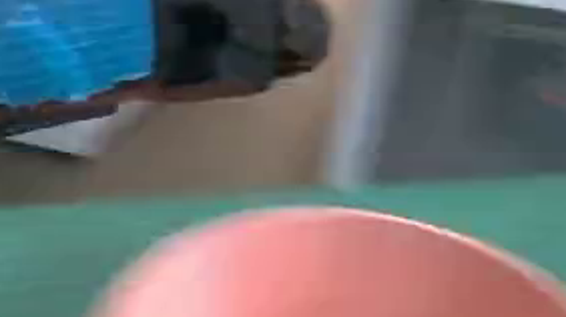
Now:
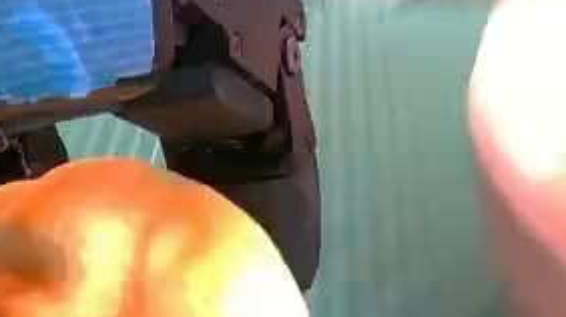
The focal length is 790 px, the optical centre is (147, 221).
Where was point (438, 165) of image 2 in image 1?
out of view
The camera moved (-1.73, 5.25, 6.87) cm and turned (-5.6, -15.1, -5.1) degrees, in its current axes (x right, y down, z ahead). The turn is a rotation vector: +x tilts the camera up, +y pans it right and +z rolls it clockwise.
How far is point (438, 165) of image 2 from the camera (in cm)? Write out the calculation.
Match in image 1: out of view, so can't triangulate
Depth by eye ≈ 34.3 cm
